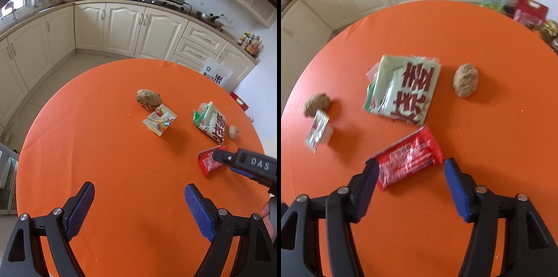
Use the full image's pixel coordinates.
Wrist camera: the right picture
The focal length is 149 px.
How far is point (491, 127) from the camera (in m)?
0.125
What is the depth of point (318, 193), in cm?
16.6
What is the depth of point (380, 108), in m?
0.147
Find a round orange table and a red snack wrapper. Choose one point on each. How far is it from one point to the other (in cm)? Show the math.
Round orange table: at (509, 145), depth ≈ 11.6 cm
Red snack wrapper: at (409, 157), depth ≈ 13.4 cm
Difference across the image ≈ 9.5 cm
Depth difference = 13.4 - 11.6 = 1.8 cm
Distance = √(difference across the image² + depth difference²) = √(9.5² + 1.8²) = 9.7 cm
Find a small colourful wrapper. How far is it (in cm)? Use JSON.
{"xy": [318, 130], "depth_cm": 16.1}
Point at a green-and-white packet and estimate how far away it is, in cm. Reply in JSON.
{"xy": [404, 90], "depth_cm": 14.0}
